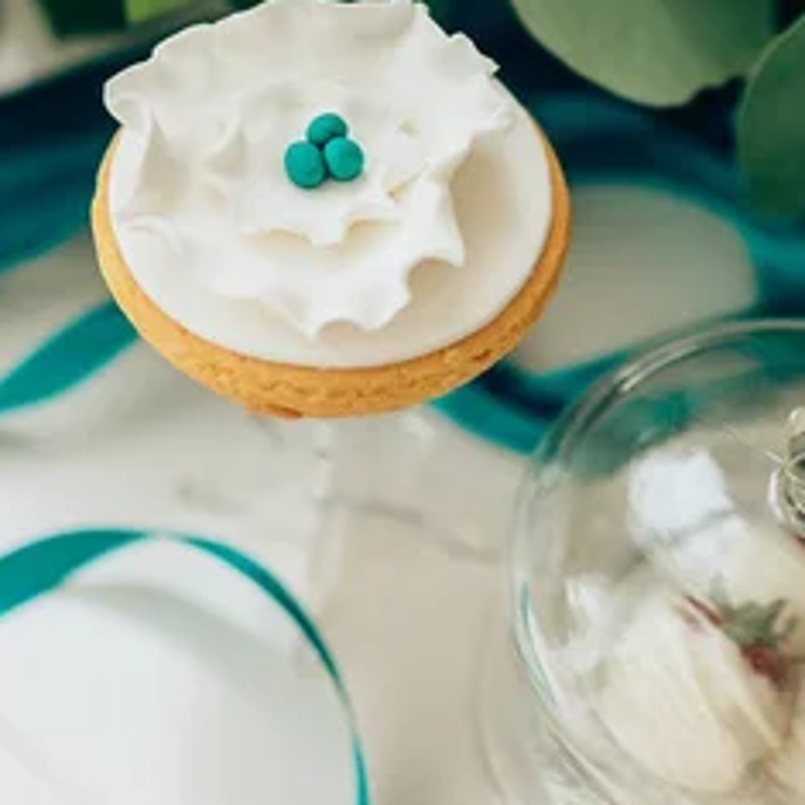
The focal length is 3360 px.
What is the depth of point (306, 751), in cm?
55.4
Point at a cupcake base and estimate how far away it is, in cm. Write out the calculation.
Position in the image: (333, 381)
Edge pixels: (145, 340), (532, 327)
Size in pixels = √((532 − 145)² + (340 − 327)²) = 387 px
Physical size ≈ 5.8 cm
Depth = focal length × physical size ÷ size in pixels = 3360 × 5.8 ÷ 387 = 50.4 cm
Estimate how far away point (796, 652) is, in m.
0.52
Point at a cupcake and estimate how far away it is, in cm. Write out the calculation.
Position in the image: (327, 207)
Edge pixels: (104, 162), (563, 255)
Size in pixels = √((563 − 104)² + (255 − 162)²) = 468 px
Physical size ≈ 7.2 cm
Depth = focal length × physical size ÷ size in pixels = 3360 × 7.2 ÷ 468 = 51.7 cm
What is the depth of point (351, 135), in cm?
52.8
